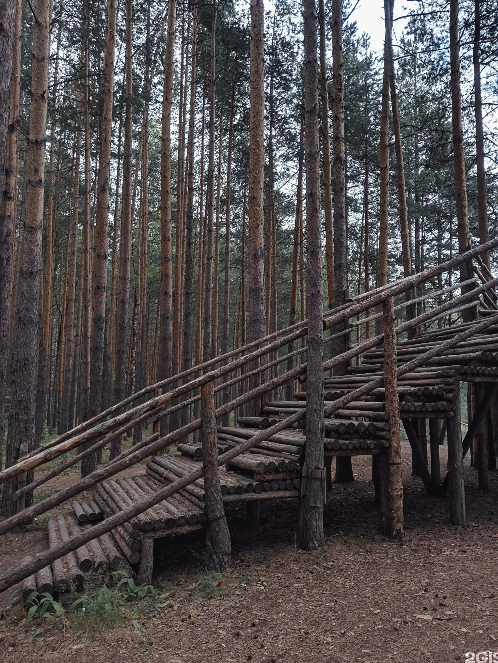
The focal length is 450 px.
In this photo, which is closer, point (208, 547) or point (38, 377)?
point (208, 547)

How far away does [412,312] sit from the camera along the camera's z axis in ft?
37.2

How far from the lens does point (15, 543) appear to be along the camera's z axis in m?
6.42

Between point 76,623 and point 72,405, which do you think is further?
point 72,405

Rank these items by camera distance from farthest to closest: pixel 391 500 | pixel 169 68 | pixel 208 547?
1. pixel 169 68
2. pixel 391 500
3. pixel 208 547

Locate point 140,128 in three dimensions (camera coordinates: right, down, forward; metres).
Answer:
(-4.85, -9.07, 19.83)

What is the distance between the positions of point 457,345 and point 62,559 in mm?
6243

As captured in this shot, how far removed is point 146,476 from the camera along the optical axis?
7.35 m

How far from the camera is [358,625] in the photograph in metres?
3.80

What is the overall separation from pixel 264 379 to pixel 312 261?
3.11 metres

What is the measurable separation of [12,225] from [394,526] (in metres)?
8.41

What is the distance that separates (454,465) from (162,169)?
9.55 meters

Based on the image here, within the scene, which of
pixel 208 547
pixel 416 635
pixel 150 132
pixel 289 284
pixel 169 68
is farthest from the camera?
pixel 289 284

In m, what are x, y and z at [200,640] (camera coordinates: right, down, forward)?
(-0.40, 2.54, 3.70)

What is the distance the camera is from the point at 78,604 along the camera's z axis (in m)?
4.20

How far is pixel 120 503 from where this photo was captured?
5659mm

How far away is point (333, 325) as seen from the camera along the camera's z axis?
6389 mm

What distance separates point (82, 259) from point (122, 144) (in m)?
6.11

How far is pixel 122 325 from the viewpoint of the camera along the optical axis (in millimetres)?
12255

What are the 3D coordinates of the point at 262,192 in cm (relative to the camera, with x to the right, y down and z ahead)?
(26, -266, 851)

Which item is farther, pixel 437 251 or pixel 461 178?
pixel 437 251

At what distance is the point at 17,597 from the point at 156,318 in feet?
81.1

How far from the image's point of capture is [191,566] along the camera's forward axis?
207 inches
